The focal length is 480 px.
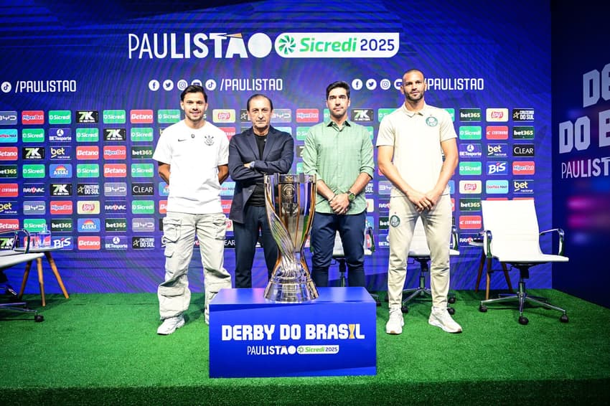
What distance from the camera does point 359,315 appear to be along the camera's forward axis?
218 centimetres

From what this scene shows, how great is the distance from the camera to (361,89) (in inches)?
189

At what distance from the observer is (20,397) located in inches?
85.9

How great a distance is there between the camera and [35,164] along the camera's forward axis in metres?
4.77

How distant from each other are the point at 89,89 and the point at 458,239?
3.94 m

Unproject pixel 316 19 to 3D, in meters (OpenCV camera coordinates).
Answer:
(0.12, -1.83, 4.75)

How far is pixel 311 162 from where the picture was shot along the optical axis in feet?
10.8

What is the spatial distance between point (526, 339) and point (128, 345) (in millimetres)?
2474

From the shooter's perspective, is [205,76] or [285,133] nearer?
[285,133]

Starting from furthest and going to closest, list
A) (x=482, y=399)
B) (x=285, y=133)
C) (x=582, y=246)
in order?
(x=582, y=246) > (x=285, y=133) > (x=482, y=399)

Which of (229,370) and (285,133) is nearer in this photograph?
(229,370)

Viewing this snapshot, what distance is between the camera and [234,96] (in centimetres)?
479

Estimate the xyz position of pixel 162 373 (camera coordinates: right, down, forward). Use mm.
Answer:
(-710, 849, 2381)

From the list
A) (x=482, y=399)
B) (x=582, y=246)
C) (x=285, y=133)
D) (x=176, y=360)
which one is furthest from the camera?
(x=582, y=246)

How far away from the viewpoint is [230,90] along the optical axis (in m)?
4.79

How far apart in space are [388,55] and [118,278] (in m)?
3.51

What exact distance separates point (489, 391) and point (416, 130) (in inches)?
62.9

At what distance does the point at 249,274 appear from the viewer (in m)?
3.48

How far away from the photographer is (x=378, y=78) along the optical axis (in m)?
4.80

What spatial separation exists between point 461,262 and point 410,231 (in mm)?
1963

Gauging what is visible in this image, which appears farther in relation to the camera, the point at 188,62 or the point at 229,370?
the point at 188,62

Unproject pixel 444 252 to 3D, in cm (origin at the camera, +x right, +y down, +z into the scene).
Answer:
(91, 32, 311)

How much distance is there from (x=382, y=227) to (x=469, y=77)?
174cm
